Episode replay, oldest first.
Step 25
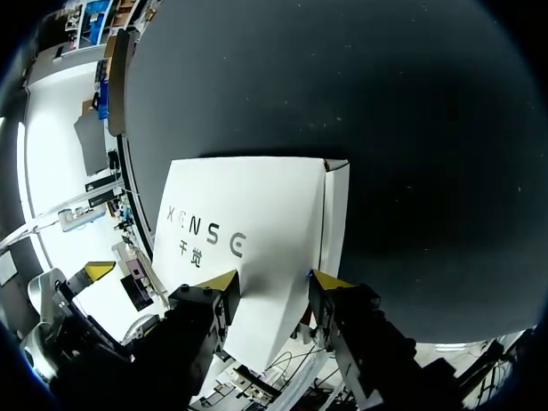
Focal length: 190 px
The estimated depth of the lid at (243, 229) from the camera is 125mm.
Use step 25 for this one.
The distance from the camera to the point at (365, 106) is 101mm.
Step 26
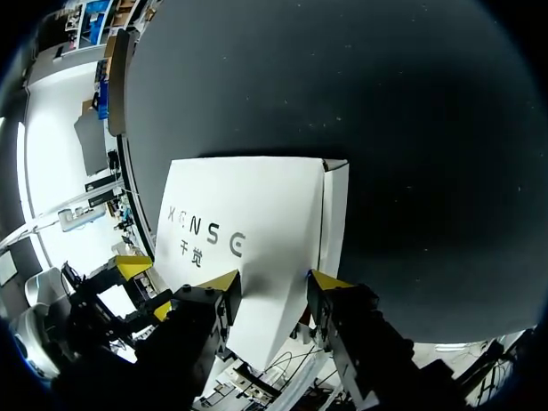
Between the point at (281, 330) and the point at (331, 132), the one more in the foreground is the point at (281, 330).
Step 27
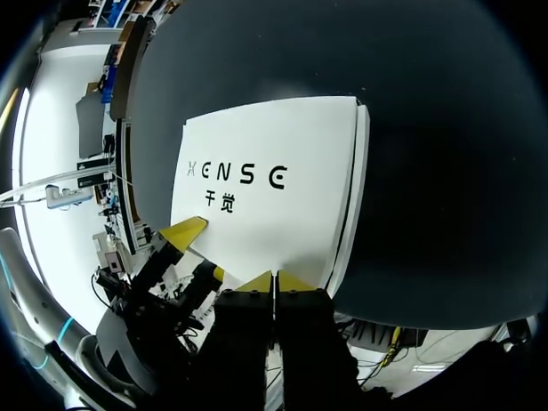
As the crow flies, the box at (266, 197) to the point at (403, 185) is 103mm.
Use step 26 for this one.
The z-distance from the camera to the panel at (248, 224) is 109mm.
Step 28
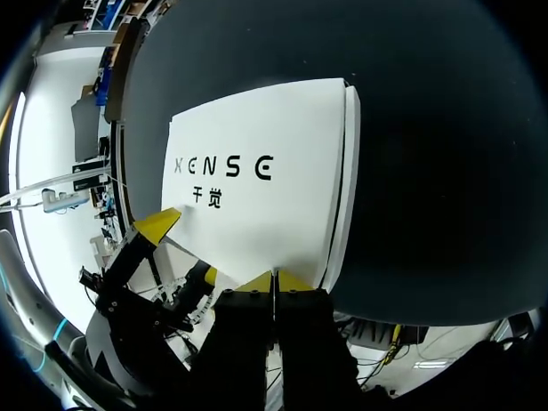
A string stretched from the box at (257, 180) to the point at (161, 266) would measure 3377mm.
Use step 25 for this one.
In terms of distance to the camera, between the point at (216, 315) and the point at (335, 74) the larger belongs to the point at (335, 74).
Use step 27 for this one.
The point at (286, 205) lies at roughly 118mm from the camera.
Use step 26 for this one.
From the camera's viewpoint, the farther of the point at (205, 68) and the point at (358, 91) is the point at (205, 68).
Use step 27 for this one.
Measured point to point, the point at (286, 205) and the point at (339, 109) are 69mm apart.
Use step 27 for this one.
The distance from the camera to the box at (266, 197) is 126mm.
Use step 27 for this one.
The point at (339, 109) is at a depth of 97mm.
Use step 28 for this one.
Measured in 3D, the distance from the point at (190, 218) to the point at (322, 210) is 113mm.
